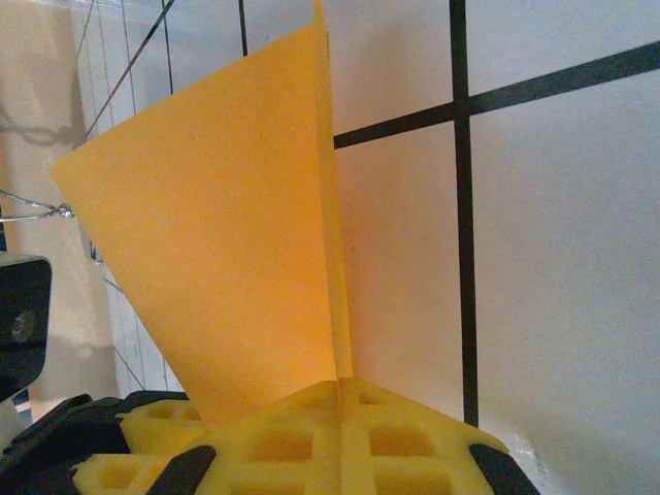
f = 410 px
- distance from camera to pixel (103, 114)?
[A] 84.9 centimeters
[B] 43.4 centimeters
- [B] 43.4 centimeters
- Pixel (484, 187) — depth?
[A] 8.5 centimeters
[B] 15.3 centimeters
- [A] 8.5 centimeters
- Check if pixel (449, 21) is closer to camera than pixel (364, 449).
[A] Yes
[B] No
- [B] No
- How far away from the viewer does pixel (269, 443) sit?
[A] 7.1 centimeters
[B] 4.9 centimeters
[C] 3.4 centimeters
- [A] 7.1 centimeters
- What is the direct line distance between pixel (269, 443) and pixel (484, 187)?
[A] 4.3 centimeters
[B] 6.5 centimeters
[C] 1.9 centimeters
[D] 2.8 centimeters
- [B] 6.5 centimeters
